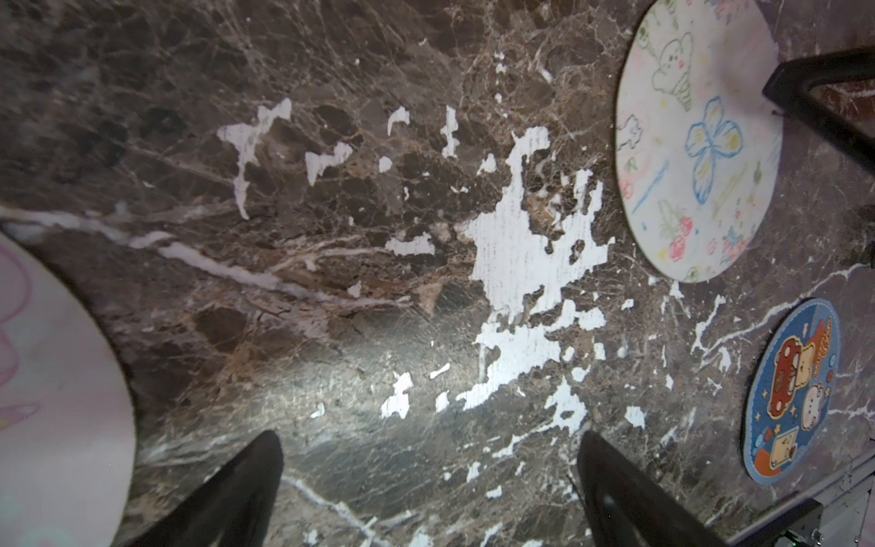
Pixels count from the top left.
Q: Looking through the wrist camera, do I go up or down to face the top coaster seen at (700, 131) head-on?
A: up
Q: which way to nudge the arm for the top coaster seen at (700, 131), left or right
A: right
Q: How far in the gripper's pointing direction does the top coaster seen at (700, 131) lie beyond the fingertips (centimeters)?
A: 15.6
